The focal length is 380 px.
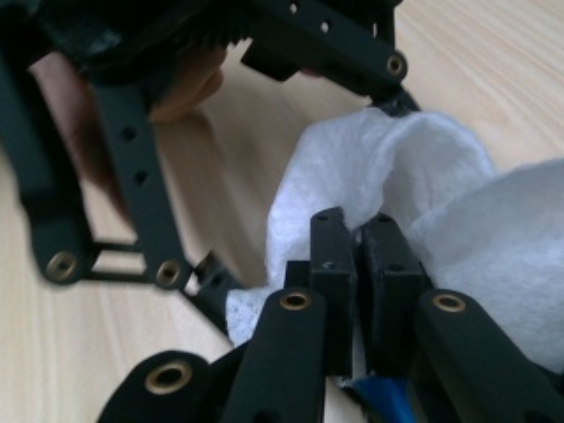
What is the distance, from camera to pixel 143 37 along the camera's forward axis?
0.288ft

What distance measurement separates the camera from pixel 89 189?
0.191 m

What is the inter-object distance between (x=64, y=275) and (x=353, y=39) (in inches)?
3.64

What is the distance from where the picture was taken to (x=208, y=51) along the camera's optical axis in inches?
4.99

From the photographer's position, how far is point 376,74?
0.106 meters

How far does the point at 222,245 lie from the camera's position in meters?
0.153

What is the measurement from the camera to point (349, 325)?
7.2cm

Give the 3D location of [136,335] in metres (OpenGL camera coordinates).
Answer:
(-0.053, -0.045, -0.143)

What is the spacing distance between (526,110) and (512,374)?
0.136 m

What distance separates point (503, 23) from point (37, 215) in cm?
20.4

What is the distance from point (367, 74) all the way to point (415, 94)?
0.071 meters

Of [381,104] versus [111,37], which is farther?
[381,104]

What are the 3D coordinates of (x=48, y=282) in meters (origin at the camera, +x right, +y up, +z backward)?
(-0.051, -0.016, -0.088)

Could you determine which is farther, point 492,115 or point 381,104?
point 492,115

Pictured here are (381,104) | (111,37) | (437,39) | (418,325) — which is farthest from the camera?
(437,39)

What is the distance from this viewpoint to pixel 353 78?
0.111 meters

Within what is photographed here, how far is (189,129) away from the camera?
0.635 feet
